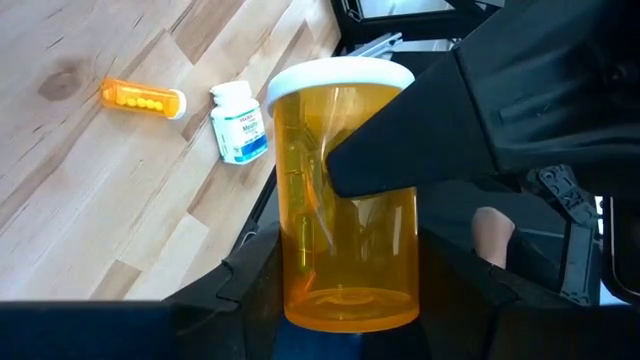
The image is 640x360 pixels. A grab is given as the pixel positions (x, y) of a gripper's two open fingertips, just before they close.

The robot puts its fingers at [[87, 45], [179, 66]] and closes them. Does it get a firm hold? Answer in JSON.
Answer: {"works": false, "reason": "misses"}

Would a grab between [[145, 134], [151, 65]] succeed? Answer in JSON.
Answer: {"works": true}

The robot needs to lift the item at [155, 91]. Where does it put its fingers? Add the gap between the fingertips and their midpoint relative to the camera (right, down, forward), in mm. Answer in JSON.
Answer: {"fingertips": [[139, 124], [142, 72]], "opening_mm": 45, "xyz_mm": [-156, -72, 278]}

